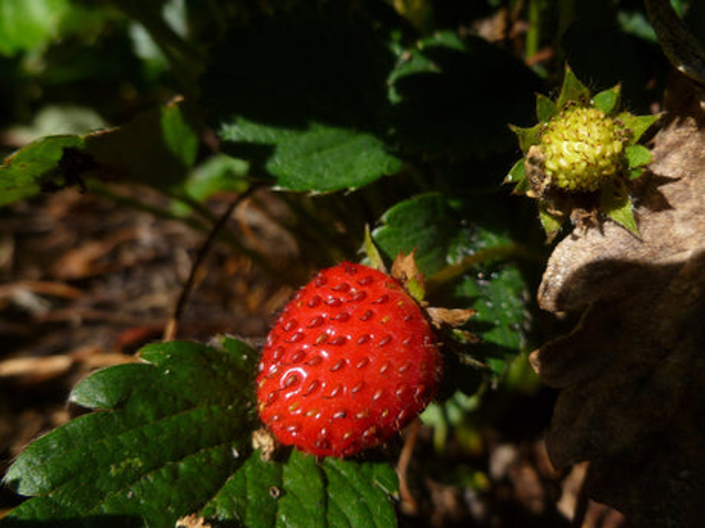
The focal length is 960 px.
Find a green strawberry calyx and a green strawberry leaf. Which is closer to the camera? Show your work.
Green strawberry calyx: pixel (581, 156), depth ~ 10.4 cm
Green strawberry leaf: pixel (305, 98), depth ~ 13.2 cm
Depths: 10.4 < 13.2
Answer: green strawberry calyx
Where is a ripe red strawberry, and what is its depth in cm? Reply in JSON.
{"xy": [347, 363], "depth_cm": 10.6}
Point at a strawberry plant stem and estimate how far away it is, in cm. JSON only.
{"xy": [200, 262], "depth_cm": 14.8}
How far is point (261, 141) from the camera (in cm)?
13.1
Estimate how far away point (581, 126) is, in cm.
10.5
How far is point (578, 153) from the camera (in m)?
0.104
